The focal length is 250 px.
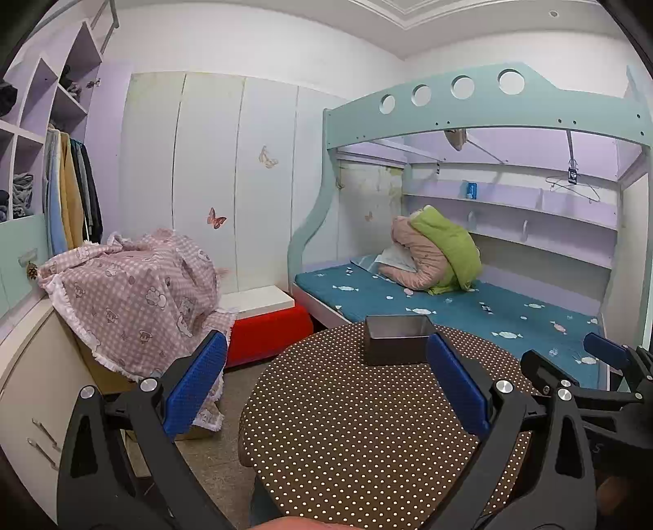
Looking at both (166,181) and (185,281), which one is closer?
(185,281)

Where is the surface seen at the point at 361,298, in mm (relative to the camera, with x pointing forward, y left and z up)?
(1466, -205, -215)

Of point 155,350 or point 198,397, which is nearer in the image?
point 198,397

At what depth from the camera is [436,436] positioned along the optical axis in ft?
0.914

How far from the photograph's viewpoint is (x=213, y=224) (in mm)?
1430

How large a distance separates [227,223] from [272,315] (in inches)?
25.24

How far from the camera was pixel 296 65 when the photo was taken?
1.413m

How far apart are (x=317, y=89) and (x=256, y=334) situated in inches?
69.26

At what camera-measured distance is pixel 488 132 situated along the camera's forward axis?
1.433m

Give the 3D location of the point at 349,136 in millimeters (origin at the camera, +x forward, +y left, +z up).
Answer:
(1462, -143, 807)

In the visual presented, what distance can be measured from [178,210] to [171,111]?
2.071 feet

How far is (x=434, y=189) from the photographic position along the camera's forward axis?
1982mm

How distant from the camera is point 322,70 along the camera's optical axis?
5.016ft

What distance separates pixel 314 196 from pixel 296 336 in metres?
0.982

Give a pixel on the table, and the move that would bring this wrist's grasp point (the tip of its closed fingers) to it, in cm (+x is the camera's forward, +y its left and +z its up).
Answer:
(347, 440), offset (16.1, -3.0, -22.2)

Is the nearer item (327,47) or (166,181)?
(166,181)

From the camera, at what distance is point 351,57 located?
161.5 centimetres

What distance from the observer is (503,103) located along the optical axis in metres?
0.635
